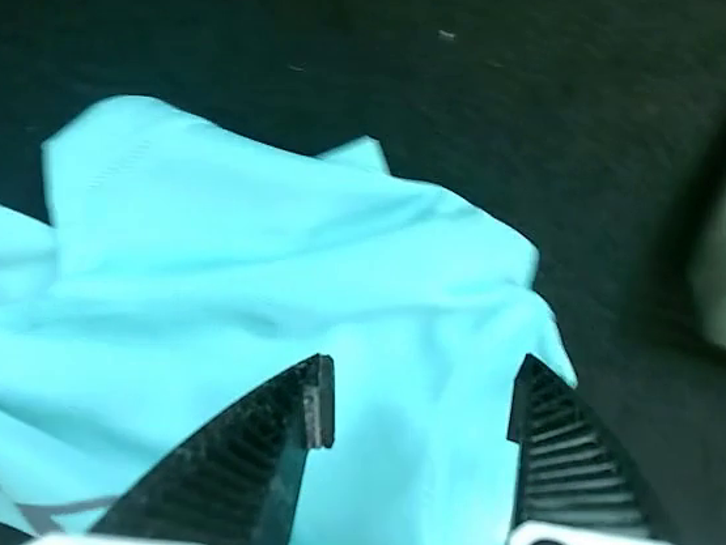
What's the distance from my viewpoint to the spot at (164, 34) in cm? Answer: 18.9 centimeters
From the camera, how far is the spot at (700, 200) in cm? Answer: 20.1 centimeters
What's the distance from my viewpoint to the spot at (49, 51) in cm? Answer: 19.1 centimeters
